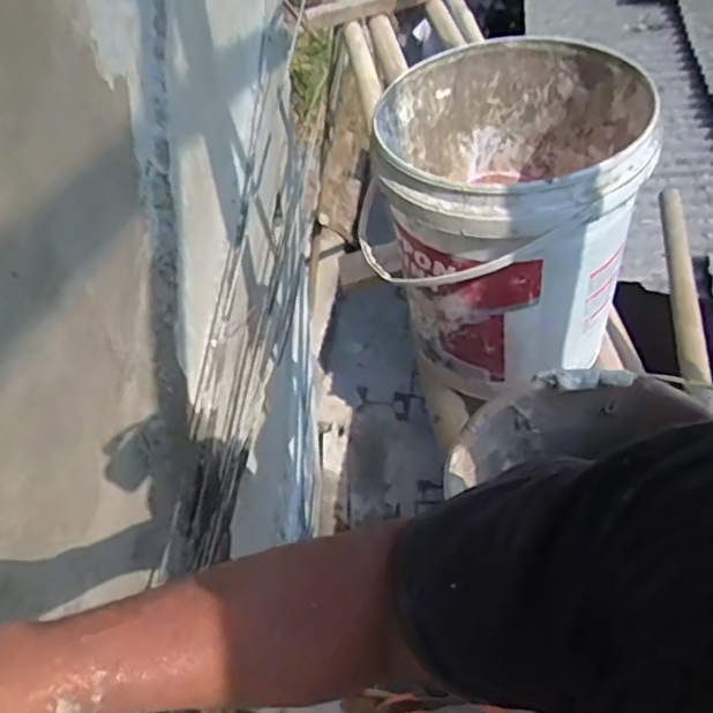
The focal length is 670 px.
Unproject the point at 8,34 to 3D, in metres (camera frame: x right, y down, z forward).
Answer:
(-0.283, -0.262, 0.546)

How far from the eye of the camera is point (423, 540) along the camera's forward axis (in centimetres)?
36.4

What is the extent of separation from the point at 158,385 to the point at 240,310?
0.62m

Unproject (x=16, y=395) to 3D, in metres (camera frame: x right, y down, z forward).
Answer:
(-0.290, 0.033, 0.573)

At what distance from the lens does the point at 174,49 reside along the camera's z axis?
95.0 centimetres

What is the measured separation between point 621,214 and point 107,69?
1.895ft

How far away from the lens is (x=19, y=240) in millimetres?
564

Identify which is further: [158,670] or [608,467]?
[158,670]

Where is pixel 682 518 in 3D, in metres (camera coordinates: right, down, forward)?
(0.116, 0.058, 0.240)

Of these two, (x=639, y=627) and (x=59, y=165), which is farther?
(x=59, y=165)

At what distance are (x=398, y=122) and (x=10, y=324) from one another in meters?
0.52

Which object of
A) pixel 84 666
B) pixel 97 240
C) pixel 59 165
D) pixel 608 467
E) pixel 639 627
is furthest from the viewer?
pixel 97 240

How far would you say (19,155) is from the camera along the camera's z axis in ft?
1.85

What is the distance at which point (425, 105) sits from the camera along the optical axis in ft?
2.84

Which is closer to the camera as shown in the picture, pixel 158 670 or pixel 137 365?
pixel 158 670

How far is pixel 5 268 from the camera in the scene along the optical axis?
549mm

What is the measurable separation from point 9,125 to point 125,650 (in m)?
0.43

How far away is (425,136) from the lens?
90.3 cm

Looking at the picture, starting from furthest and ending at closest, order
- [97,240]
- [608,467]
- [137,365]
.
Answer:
[137,365] → [97,240] → [608,467]

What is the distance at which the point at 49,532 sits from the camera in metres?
0.65

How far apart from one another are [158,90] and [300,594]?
0.76 meters

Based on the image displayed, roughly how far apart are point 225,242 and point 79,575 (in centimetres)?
72.1

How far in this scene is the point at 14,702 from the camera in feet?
1.03
